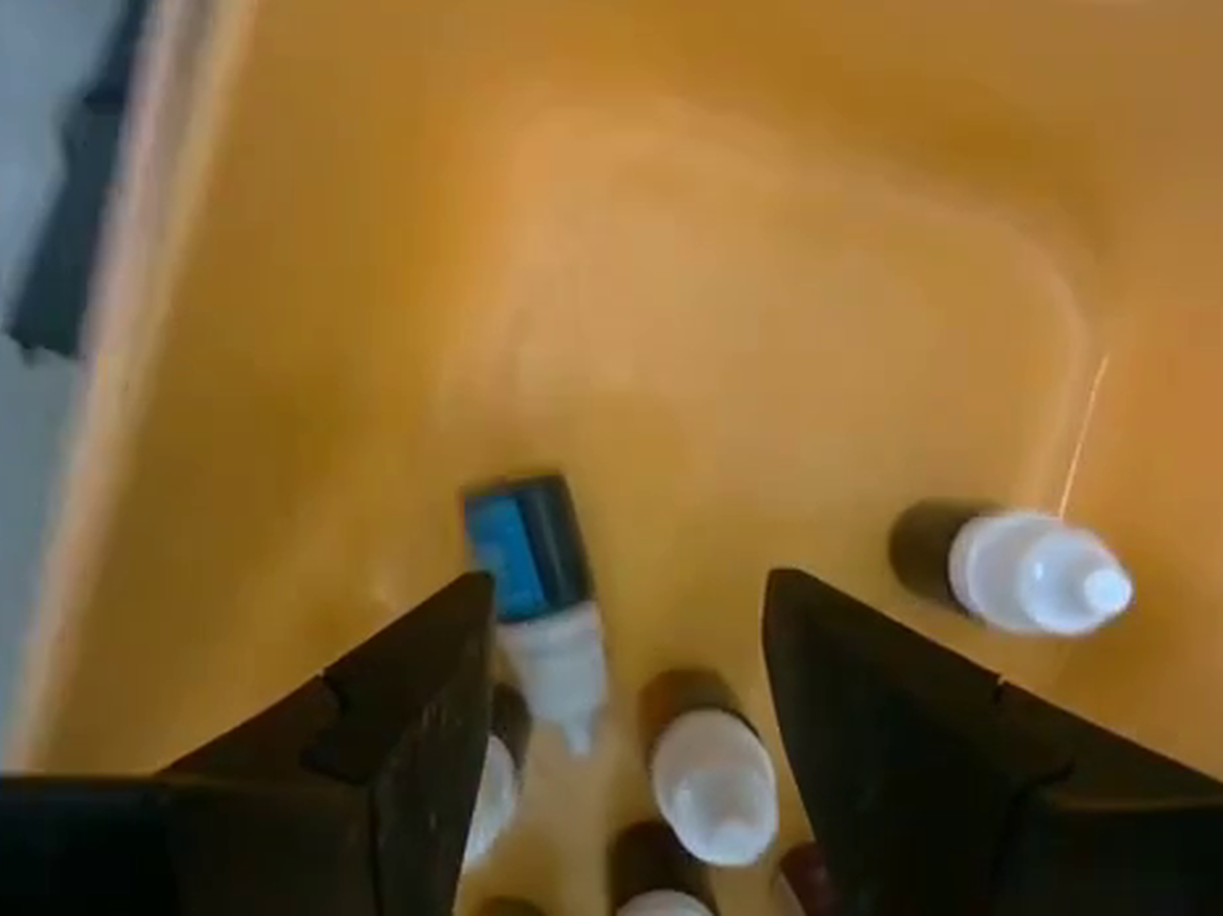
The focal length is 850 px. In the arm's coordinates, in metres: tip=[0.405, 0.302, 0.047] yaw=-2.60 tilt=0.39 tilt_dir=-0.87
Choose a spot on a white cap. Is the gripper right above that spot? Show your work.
White cap: at (709, 770)
Where the gripper would land: (630, 567)
Offset right in the image ≈ 0.010 m
Offset up in the image ≈ -0.025 m
Image right, in the arm's axes = (cos(yaw), sin(yaw)) = (cos(-2.60), sin(-2.60)) = (-0.857, -0.516)
Image up, in the arm's axes = (-sin(yaw), cos(yaw)) = (0.516, -0.857)
Move = offset right * image right + offset up * image up = 0.010 * (-0.857, -0.516) + (-0.025) * (0.516, -0.857) = (-0.021, 0.016) m
Goal = tip + move = (0.405, 0.302) + (-0.021, 0.016) = (0.384, 0.318) m
Length of the move = sqrt((-0.021)^2 + 0.016^2) = 0.026 m
Lined up (within 0.02 m)? 0.026 >= 0.02, so no
